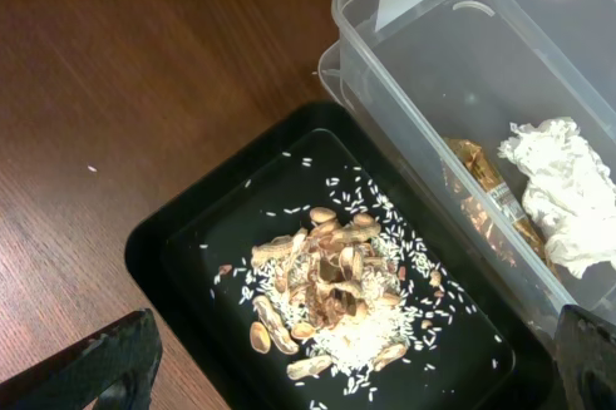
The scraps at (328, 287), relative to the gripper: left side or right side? Left.
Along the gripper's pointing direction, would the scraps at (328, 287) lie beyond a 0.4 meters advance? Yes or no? No.
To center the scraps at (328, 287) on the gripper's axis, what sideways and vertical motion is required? 0.025 meters to the left, then 0.130 meters down.
